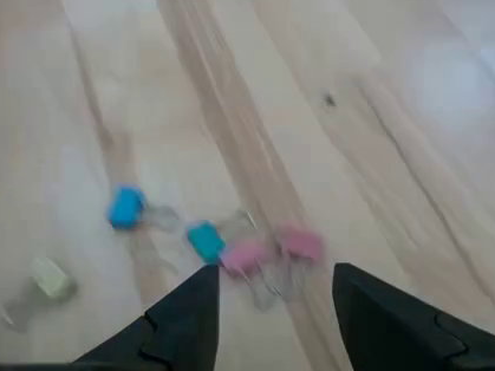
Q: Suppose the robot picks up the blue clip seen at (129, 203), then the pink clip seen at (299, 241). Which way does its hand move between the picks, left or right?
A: right
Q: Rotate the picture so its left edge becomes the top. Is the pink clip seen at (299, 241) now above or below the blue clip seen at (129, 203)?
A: below
